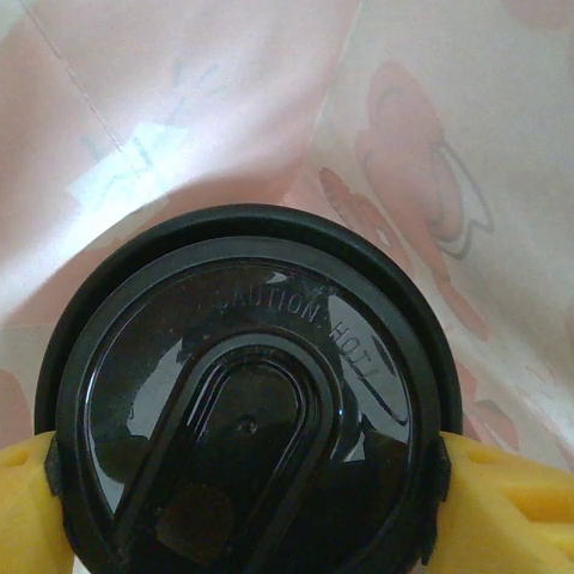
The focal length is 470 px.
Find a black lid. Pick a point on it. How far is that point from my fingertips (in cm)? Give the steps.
Where the fingertips would meet: pixel (248, 461), depth ≈ 9.4 cm
Black lid: pixel (249, 395), depth ≈ 9.0 cm
Ahead = object depth − fingertip depth = 9.0 − 9.4 = -0.4 cm
Right of the fingertips ≈ 0.0 cm
Down from the fingertips ≈ -1.4 cm
Straight-line distance = √(ahead² + right² + down²) = √((-0.4)² + 0.0² + (-1.4)²) = 1.5 cm
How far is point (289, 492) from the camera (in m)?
0.084
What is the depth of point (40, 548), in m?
0.070
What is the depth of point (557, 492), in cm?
6.9
